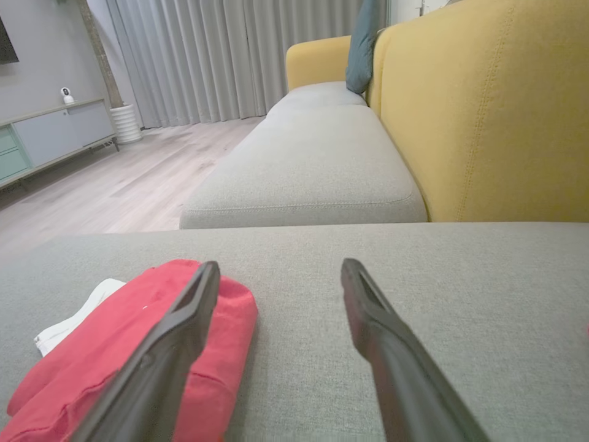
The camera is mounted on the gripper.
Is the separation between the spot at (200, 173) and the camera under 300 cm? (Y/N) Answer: Y
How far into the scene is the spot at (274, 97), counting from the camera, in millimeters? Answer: 3732
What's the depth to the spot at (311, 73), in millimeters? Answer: 2699
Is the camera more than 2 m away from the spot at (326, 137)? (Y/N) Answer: N
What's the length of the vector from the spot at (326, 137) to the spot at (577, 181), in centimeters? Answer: 63.1
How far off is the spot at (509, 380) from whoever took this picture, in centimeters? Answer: 22.3
